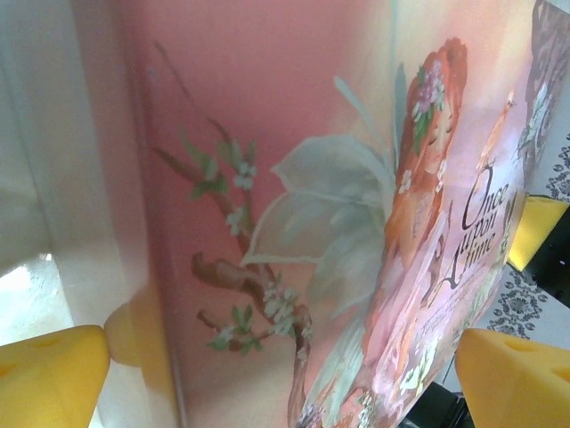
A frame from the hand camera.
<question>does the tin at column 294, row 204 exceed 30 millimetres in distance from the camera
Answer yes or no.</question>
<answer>Yes.</answer>
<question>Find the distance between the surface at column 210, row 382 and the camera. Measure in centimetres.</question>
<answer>7.3</answer>
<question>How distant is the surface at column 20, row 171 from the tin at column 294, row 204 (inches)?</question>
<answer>3.2</answer>
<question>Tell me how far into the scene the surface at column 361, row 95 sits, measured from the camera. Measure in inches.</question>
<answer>2.9</answer>
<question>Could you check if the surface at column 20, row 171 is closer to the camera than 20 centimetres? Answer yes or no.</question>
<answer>Yes.</answer>
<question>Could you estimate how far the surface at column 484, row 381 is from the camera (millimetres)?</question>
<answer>82</answer>
